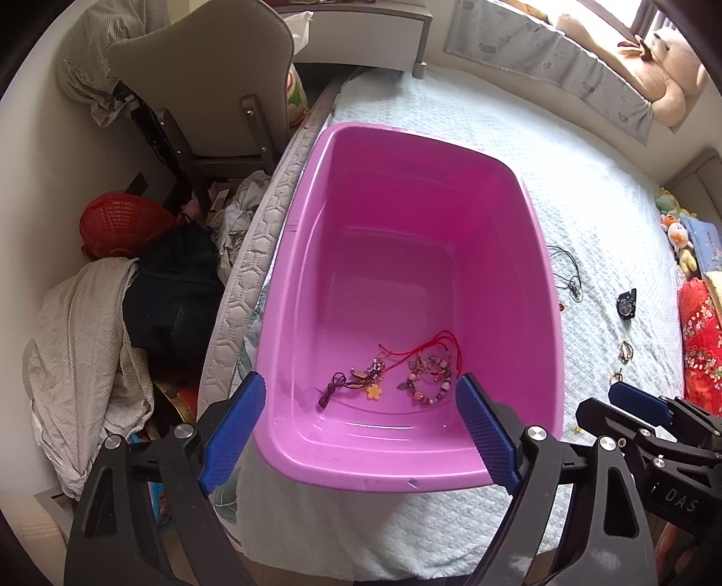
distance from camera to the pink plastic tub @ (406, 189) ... 35.4 centimetres
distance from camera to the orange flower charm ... 34.8 centimetres
